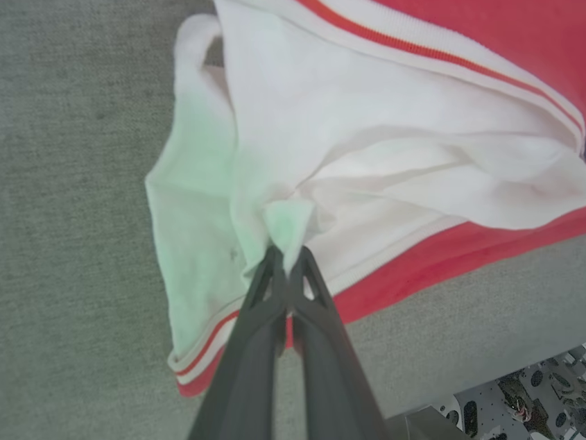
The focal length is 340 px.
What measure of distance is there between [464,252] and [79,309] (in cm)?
20.9

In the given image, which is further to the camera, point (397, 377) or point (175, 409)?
point (397, 377)

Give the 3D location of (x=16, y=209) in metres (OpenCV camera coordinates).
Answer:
(-0.109, -0.004, 0.130)

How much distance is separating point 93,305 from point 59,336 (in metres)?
0.019

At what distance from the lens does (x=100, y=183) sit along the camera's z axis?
13.6 cm

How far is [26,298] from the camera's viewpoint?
0.136 meters

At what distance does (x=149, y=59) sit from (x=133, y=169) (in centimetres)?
4.7

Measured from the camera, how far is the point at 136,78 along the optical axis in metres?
0.136

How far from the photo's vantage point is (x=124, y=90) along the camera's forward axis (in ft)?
0.443

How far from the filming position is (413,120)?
155mm

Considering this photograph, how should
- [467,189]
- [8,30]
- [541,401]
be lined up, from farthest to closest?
1. [541,401]
2. [467,189]
3. [8,30]

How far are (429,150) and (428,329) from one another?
0.118m

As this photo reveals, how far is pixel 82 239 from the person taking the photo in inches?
5.43

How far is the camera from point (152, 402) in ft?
0.515

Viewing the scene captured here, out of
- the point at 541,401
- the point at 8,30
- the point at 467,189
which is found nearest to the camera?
the point at 8,30

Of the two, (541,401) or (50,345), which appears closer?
(50,345)

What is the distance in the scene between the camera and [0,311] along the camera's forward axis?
0.442 feet

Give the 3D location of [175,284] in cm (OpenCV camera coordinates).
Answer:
(-5.1, 2.7, 14.8)

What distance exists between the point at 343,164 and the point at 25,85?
0.438 ft

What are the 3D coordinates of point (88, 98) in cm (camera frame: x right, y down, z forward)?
(-8.3, -4.9, 13.2)

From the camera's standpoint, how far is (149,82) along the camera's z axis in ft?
0.449

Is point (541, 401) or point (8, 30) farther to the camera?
point (541, 401)
